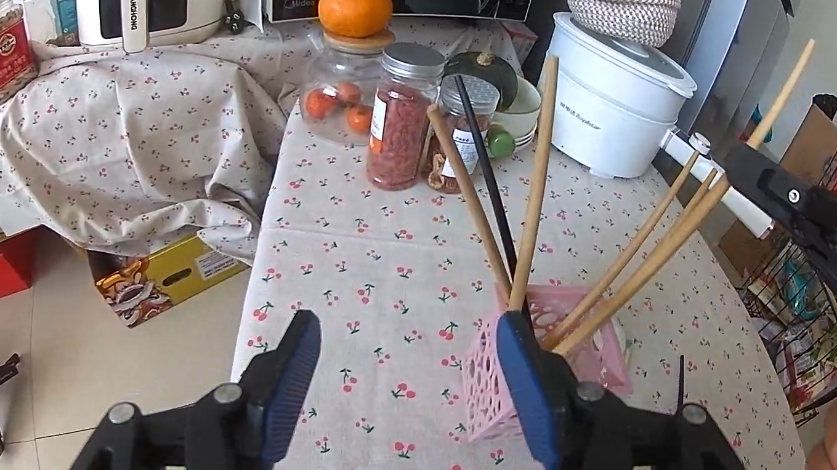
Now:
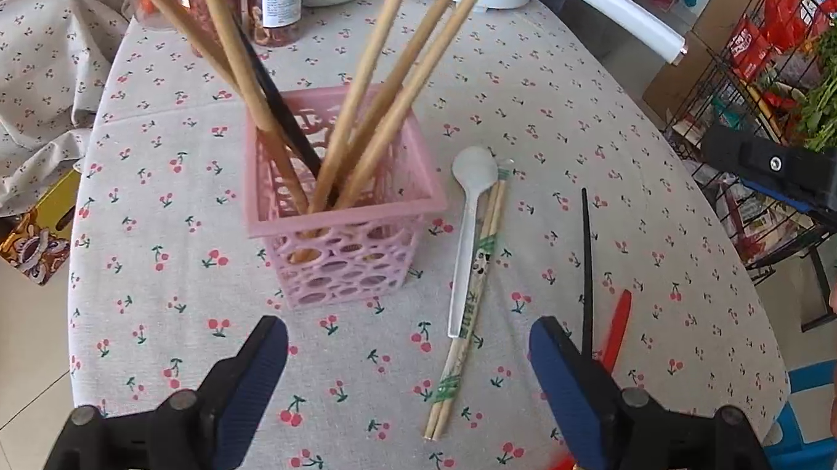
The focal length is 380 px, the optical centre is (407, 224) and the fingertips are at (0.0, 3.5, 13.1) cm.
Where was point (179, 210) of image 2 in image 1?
[367, 340]
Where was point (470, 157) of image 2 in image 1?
[607, 329]
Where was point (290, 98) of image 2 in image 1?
[527, 291]
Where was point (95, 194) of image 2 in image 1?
[275, 300]
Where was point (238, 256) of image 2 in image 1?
[425, 393]
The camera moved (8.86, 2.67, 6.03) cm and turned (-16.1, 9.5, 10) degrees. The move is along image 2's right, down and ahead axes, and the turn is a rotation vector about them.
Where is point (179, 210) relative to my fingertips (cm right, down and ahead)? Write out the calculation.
Match in image 1: (367, 340)
Lens distortion: too large to triangulate
Depth by eye ≈ 22.7 cm
Right of the camera ≈ -15.6 cm
Down from the camera ≈ -0.9 cm
From the fingertips = (right, down, depth) - fingertips = (-15.6, -0.9, 22.7) - (0.0, 3.5, 13.1) = (-15.6, -4.4, 9.6) cm
If I closed now, would that point be between the fingertips? no
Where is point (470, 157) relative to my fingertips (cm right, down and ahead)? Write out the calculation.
Match in image 1: (607, 329)
Lens distortion: too large to triangulate
Depth by eye ≈ 28.0 cm
Right of the camera = (x - centre x) · depth / focal length = (470 - 407) · 28.0 / 380 = 4.6 cm
Down from the camera = (y - centre y) · depth / focal length = (157 - 224) · 28.0 / 380 = -4.9 cm
From the fingertips = (right, down, depth) - fingertips = (4.6, -4.9, 28.0) - (0.0, 3.5, 13.1) = (4.6, -8.4, 14.9) cm
If I closed now, would that point be between the fingertips? no
